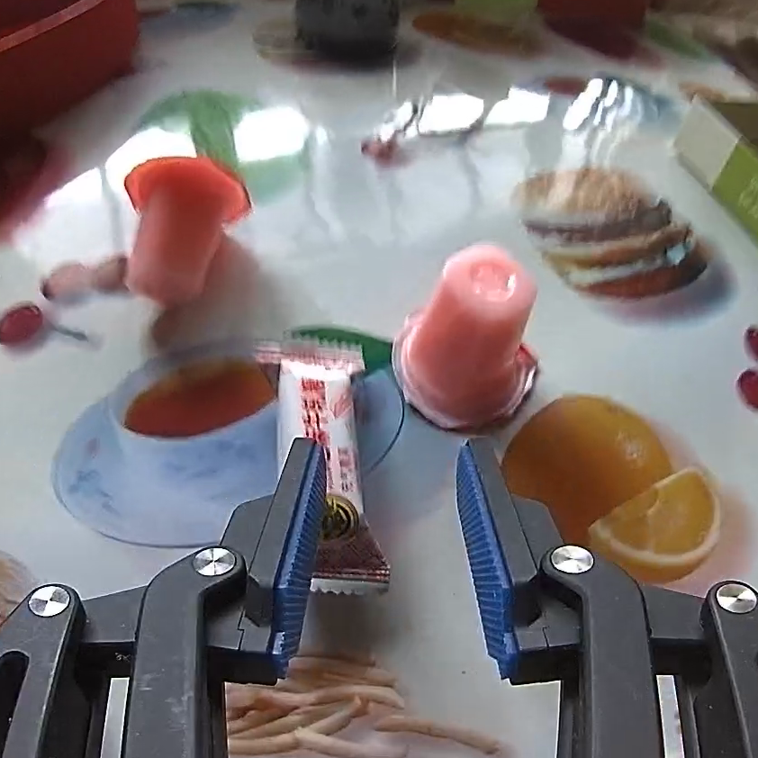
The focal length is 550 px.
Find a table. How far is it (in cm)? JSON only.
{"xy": [409, 144], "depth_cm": 25.5}
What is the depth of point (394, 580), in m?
0.137
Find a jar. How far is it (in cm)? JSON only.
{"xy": [350, 0], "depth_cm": 28.8}
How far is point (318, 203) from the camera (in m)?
0.223
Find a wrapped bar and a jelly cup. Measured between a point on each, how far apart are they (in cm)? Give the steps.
Wrapped bar: pixel (320, 423), depth: about 14.2 cm
Jelly cup: pixel (472, 333), depth: about 14.9 cm
Difference across the image: about 4.7 cm
Depth difference = 14.9 - 14.2 = 0.7 cm
Total distance = sqrt(difference across the image^2 + depth difference^2) = sqrt(4.7^2 + 0.7^2) = 4.8 cm
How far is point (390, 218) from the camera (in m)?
0.221
